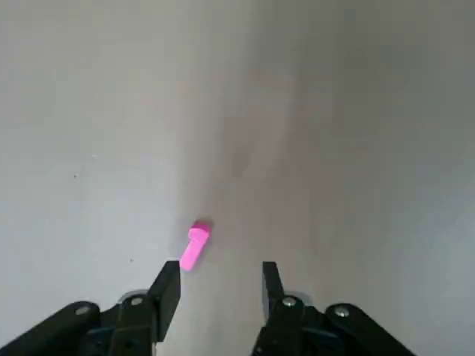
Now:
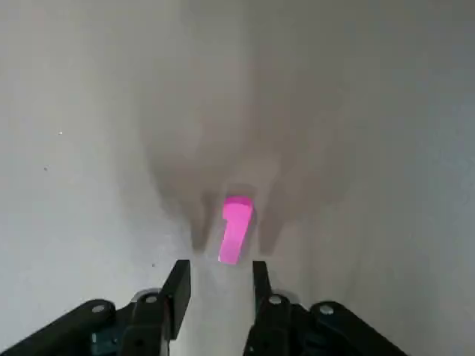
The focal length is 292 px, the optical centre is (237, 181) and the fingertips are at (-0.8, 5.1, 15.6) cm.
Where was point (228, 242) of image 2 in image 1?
[187, 254]
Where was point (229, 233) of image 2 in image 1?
[190, 248]
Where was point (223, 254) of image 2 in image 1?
[182, 264]
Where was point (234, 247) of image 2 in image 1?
[190, 260]
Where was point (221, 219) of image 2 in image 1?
[186, 238]
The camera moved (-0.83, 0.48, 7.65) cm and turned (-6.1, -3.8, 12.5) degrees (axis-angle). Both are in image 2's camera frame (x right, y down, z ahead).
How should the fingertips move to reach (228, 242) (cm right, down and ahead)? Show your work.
Match in image 1: (187, 254)
Lens distortion: small
With the camera's turn undone = (187, 254) rotated by (6.1, 3.8, -12.5) degrees = (221, 228)
Shift in y = 228 − 242 = -14 px
Pixels from centre = 228 − 181 = 47 px
Depth = (focal length × move down − pixels from centre × move ahead) / shift = (292 × 0.48 − 47 × 7.65) / (-14) = (140.16 − 359.55) / (-14) = -219.39 / (-14) = 15.7 cm
Right of the camera = (x − centre x) × depth / focal length = (228 − 237) × 15.7 / 292 = -0.5 cm
Down from the camera = (y − centre y) × depth / focal length = (242 − 181) × 15.7 / 292 = 3.3 cm
From the fingertips = (right, down, depth) − fingertips = (-0.5, 3.3, 15.7) − (-0.8, 5.1, 15.6) = (0.3, -1.8, 0.1) cm
If I closed now, would that point be between the fingertips? maybe
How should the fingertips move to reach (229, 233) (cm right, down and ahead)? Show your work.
Match in image 1: (190, 248)
Lens distortion: small, but the point shifts too little to triangulate reliably
Estimated depth ≈ 16.0 cm
Right of the camera = (x − centre x) × depth / focal length = (229 − 237) × 16.0 / 292 = -0.4 cm
Down from the camera = (y − centre y) × depth / focal length = (233 − 181) × 16.0 / 292 = 2.8 cm
From the fingertips = (right, down, depth) − fingertips = (-0.4, 2.8, 16.0) − (-0.8, 5.1, 15.6) = (0.4, -2.3, 0.4) cm
If I closed now, would that point be between the fingertips? no
